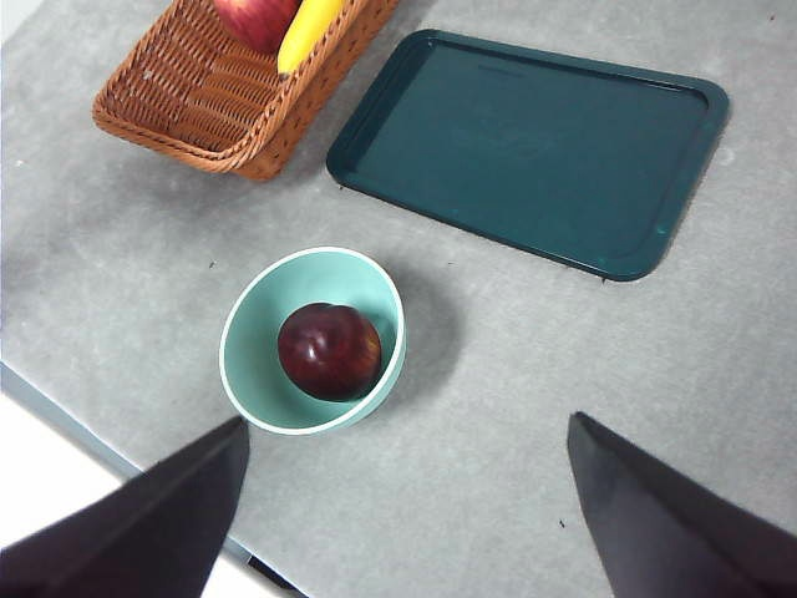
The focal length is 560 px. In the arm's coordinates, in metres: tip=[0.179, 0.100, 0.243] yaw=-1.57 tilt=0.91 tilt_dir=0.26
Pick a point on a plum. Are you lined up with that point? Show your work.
Plum: pixel (330, 350)
Going straight down, the gripper lands at: (535, 537)
Gap right in the image ≈ -0.099 m
Gap up in the image ≈ 0.096 m
Image right, in the arm's axes = (cos(yaw), sin(yaw)) = (cos(-1.57), sin(-1.57)) = (0.001, -1.000)
Image up, in the arm's axes = (-sin(yaw), cos(yaw)) = (1.000, 0.001)
Move = gap right · image right + gap up · image up = -0.099 · (0.001, -1.000) + 0.096 · (1.000, 0.001) = (0.096, 0.099) m
Goal = tip + move = (0.179, 0.100) + (0.096, 0.099) = (0.275, 0.199) m
Length of the move = √(0.096² + 0.099²) = 0.138 m
Lined up (within 0.02 m)? 0.138 ≥ 0.02, so no
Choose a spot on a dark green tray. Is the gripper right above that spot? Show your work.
Dark green tray: pixel (536, 142)
Going straight down, the gripper lands at: (535, 537)
Gap right in the image ≈ 0.030 m
Gap up in the image ≈ 0.266 m
Image right, in the arm's axes = (cos(yaw), sin(yaw)) = (cos(-1.57), sin(-1.57)) = (0.001, -1.000)
Image up, in the arm's axes = (-sin(yaw), cos(yaw)) = (1.000, 0.001)
Move = gap right · image right + gap up · image up = 0.030 · (0.001, -1.000) + 0.266 · (1.000, 0.001) = (0.266, -0.030) m
Goal = tip + move = (0.179, 0.100) + (0.266, -0.030) = (0.445, 0.070) m
Length of the move = √(0.266² + (-0.030)²) = 0.268 m
Lined up (within 0.02 m)? 0.268 ≥ 0.02, so no
